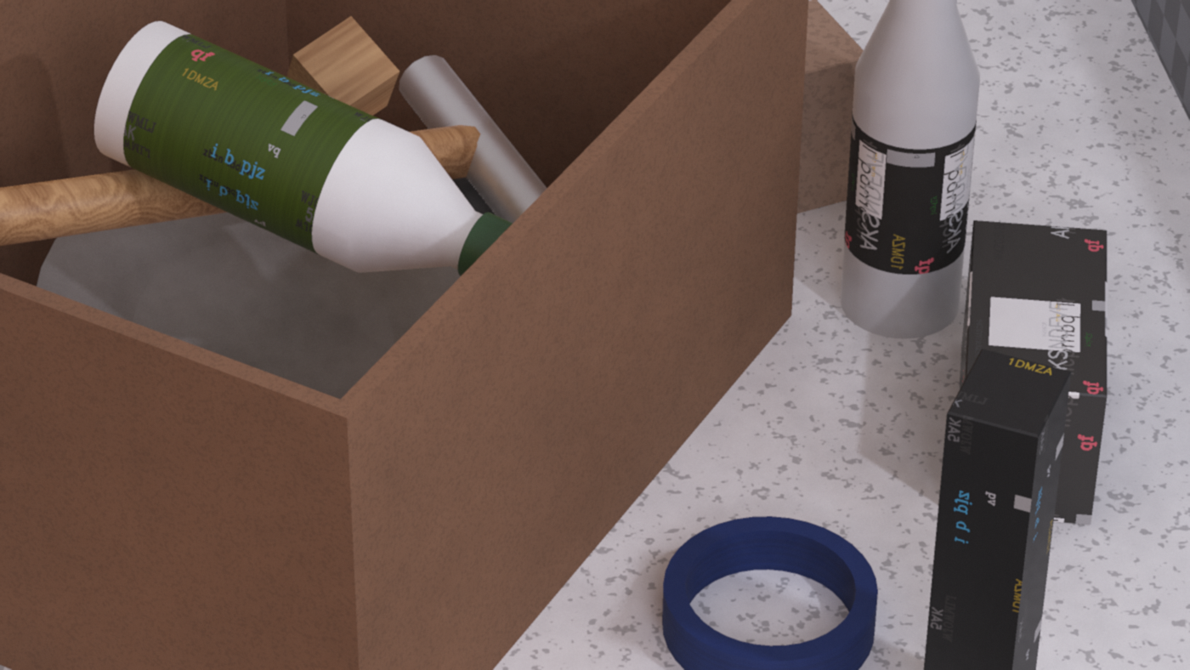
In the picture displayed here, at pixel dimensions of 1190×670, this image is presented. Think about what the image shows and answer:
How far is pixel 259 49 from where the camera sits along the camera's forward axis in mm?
1771

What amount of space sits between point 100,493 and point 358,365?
184mm

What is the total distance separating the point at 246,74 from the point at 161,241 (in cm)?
13.6

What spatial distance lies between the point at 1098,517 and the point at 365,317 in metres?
0.354

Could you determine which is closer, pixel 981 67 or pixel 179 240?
pixel 179 240

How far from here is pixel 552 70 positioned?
171.3cm

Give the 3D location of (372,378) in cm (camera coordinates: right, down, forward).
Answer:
(-8.6, 1.7, 134.2)

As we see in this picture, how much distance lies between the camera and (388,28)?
1.754m

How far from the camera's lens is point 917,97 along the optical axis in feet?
5.359

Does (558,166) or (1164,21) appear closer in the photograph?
(558,166)

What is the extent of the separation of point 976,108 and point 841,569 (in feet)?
0.811

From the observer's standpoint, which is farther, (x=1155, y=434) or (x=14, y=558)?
(x=1155, y=434)

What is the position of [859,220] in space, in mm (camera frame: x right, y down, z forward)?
(130, -56, 1691)

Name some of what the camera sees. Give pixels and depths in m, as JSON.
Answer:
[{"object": "block", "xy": [347, 68], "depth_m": 1.566}, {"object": "bottle", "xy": [285, 157], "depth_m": 1.473}]

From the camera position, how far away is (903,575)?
1.583 m

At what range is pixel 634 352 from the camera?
1563 mm

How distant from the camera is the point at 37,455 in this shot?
1.434 meters

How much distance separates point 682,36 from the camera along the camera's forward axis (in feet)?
5.442
